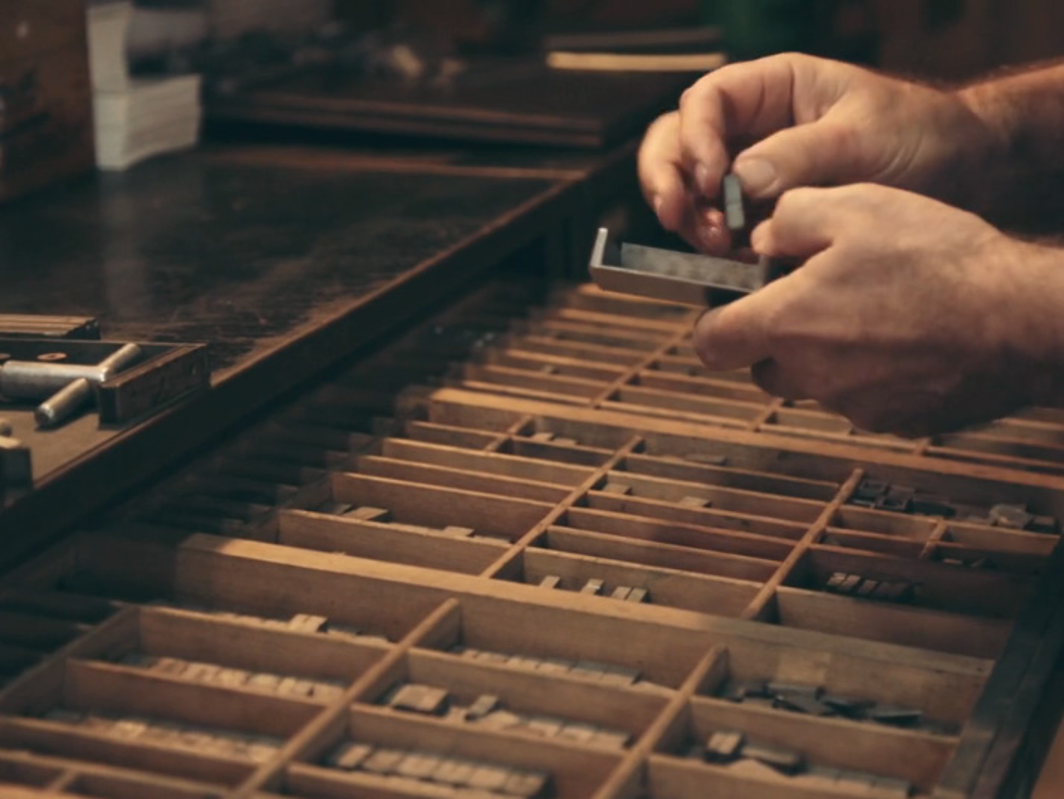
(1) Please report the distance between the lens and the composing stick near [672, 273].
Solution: The depth is 105.6 centimetres.
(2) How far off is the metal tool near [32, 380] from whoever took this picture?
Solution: Maybe 103.4 centimetres.
